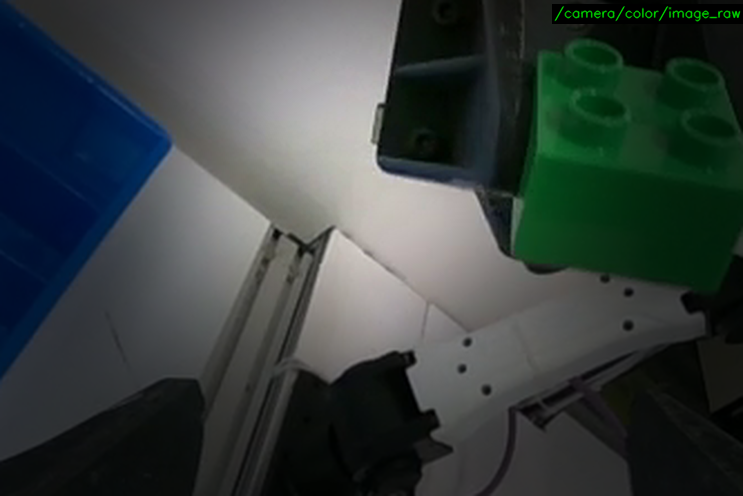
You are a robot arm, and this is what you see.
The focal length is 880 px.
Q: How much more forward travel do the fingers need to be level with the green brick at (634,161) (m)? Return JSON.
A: {"value_m": 0.012}
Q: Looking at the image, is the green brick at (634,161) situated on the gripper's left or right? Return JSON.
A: {"value": "right"}
